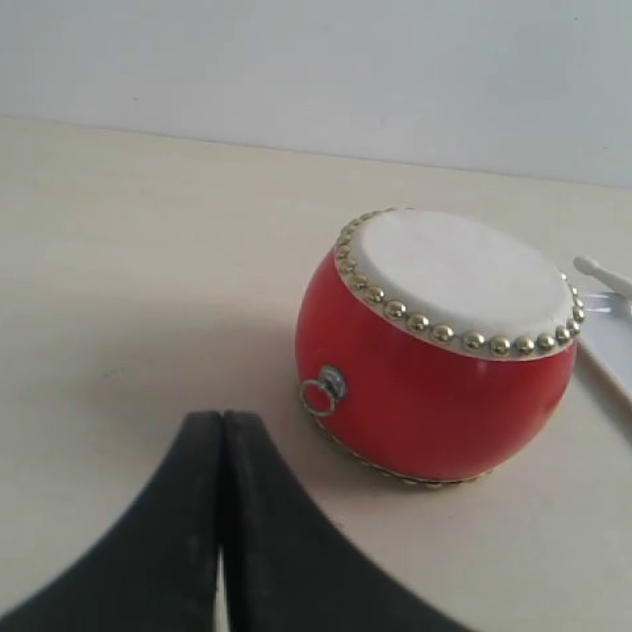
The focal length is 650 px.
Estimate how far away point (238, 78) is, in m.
0.646
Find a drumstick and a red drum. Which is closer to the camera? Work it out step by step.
Drumstick: pixel (587, 266), depth ≈ 52.8 cm
Red drum: pixel (439, 328), depth ≈ 28.5 cm
Comparison: 28.5 < 52.8
Closer: red drum
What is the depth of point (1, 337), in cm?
39.1
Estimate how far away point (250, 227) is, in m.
0.546
